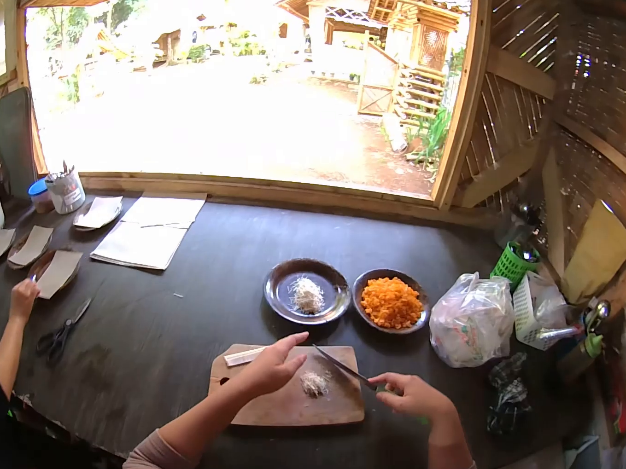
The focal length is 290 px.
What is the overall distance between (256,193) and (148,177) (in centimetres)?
40.8

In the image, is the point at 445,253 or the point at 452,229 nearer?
the point at 445,253

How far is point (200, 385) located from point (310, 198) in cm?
66.0

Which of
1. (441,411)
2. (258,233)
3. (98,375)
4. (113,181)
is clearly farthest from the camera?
(113,181)

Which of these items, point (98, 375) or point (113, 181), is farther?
point (113, 181)

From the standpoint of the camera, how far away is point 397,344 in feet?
1.845

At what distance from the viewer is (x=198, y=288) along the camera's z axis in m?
0.604

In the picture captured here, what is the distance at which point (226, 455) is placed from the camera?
0.335 m

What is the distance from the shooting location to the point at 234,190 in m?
0.898

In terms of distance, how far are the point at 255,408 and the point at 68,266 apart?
60.3 cm

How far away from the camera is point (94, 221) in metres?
0.691

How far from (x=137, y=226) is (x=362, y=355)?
0.707m

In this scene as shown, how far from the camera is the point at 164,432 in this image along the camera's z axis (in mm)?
276

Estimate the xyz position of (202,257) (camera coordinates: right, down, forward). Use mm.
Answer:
(-276, 59, 680)

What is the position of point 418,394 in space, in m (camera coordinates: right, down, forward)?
(0.168, 0.242, 0.366)

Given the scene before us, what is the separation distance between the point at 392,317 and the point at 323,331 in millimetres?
152

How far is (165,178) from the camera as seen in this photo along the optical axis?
881 millimetres

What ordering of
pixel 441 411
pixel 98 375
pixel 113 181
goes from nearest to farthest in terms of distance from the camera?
pixel 441 411 → pixel 98 375 → pixel 113 181

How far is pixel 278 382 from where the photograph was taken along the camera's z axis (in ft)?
1.186

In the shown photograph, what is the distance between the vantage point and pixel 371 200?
3.052 feet

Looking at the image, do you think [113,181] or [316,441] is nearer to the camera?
[316,441]

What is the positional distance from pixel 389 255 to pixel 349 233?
0.136 m

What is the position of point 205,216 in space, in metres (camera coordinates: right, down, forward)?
(-0.320, -0.055, 0.809)
